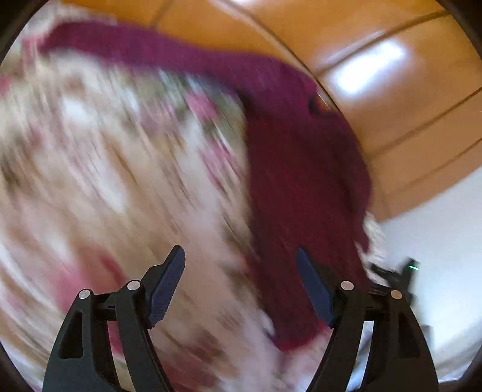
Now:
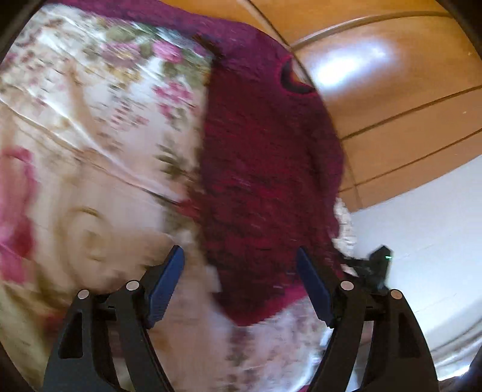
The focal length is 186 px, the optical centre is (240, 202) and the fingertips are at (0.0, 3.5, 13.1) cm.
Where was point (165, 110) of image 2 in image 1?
[212, 175]
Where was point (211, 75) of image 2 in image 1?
[245, 123]
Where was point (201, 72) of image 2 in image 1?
[236, 122]
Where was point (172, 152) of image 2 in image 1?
[225, 221]
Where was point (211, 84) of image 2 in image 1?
[246, 132]
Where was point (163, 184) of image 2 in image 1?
[221, 254]
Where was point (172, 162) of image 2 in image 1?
[227, 232]
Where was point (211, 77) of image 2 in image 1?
[246, 125]
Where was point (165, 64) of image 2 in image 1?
[202, 120]
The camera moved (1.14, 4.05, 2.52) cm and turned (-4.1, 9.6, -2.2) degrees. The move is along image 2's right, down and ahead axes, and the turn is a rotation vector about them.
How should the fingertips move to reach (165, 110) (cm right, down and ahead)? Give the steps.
Same point in image 1: (212, 175)
Lens distortion: too large to triangulate
Estimated depth ≈ 13.6 cm
Right of the camera ≈ -6.4 cm
Down from the camera ≈ -7.8 cm
Offset = (right, down, depth) - fingertips = (-6.4, -7.8, 13.6) - (0.0, 3.5, 13.1) = (-6.4, -11.3, 0.5) cm
Between the fingers? no
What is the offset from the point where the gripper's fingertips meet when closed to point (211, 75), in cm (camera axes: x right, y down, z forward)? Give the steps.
Same point in image 1: (245, 123)
Lens distortion: too large to triangulate
Estimated depth ≈ 21.4 cm
Right of the camera ≈ -4.1 cm
Down from the camera ≈ -17.6 cm
Offset = (right, down, depth) - fingertips = (-4.1, -17.6, 21.4) - (0.0, 3.5, 13.1) = (-4.1, -21.1, 8.3) cm
Between the fingers? no
